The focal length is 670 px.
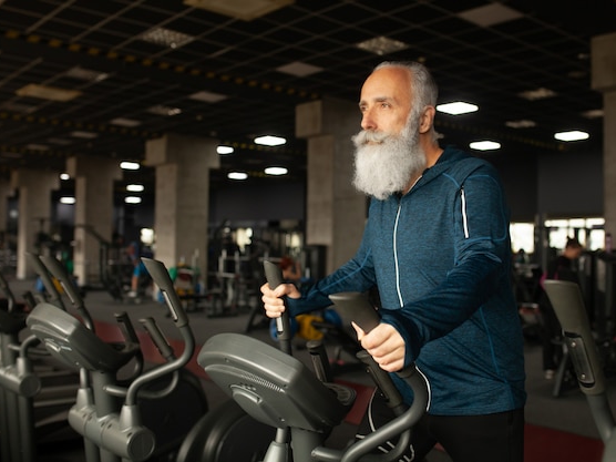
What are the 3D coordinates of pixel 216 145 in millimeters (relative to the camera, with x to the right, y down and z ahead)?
(-2058, -1922, 15247)

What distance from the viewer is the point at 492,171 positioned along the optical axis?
1.52 metres

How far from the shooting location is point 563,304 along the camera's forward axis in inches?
44.1

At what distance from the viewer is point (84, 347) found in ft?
7.62

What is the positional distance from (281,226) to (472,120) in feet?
38.3

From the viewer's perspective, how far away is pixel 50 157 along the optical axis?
18.7m

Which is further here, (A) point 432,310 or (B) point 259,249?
(B) point 259,249

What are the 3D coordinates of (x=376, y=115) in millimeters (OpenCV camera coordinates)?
(162, -275, 1605)

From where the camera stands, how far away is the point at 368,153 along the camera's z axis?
1.67 metres

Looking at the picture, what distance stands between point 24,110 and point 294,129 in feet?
16.5

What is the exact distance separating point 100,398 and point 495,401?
158cm

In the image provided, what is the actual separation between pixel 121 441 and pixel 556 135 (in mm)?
12294

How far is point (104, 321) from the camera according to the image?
10.4 m

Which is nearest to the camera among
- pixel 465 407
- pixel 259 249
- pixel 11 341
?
pixel 465 407

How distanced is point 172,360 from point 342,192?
342 inches

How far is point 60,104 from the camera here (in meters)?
11.8

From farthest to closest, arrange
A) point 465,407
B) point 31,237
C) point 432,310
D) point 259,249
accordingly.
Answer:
point 31,237, point 259,249, point 465,407, point 432,310

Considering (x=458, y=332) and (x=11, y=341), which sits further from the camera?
(x=11, y=341)

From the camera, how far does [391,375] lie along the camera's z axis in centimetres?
174

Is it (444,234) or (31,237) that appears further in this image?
(31,237)

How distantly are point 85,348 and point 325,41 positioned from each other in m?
6.27

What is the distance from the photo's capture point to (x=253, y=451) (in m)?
2.96

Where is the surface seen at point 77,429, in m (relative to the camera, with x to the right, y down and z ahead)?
(-0.90, 0.77, 2.64)
